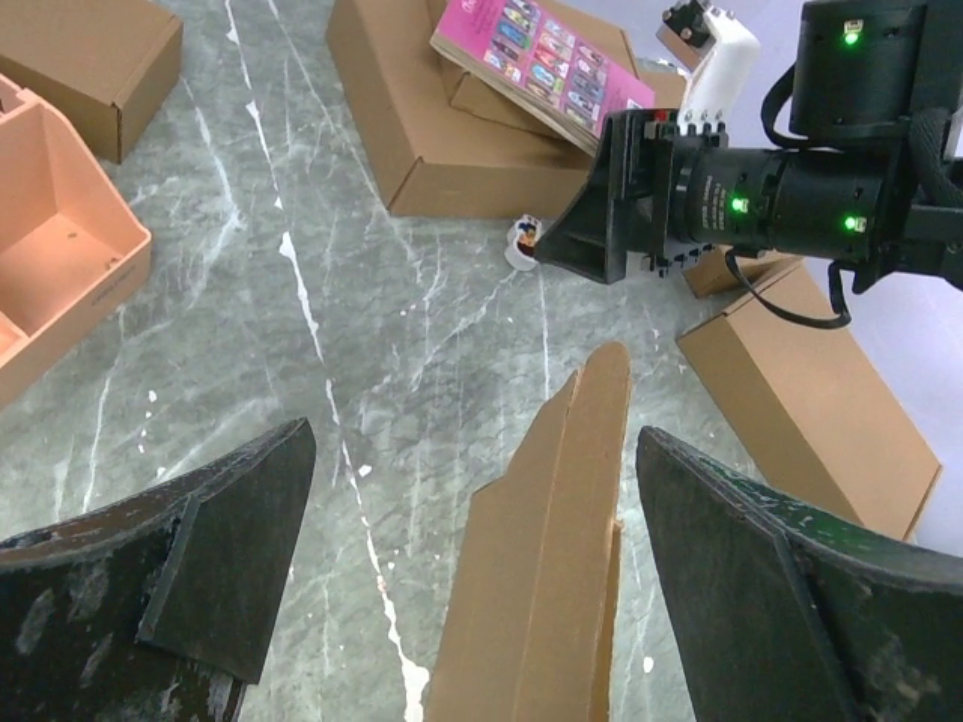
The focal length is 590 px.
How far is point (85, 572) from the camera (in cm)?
6.8
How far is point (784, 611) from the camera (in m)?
0.08
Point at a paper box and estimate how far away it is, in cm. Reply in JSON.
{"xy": [443, 161], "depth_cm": 42.6}
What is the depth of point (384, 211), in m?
0.46
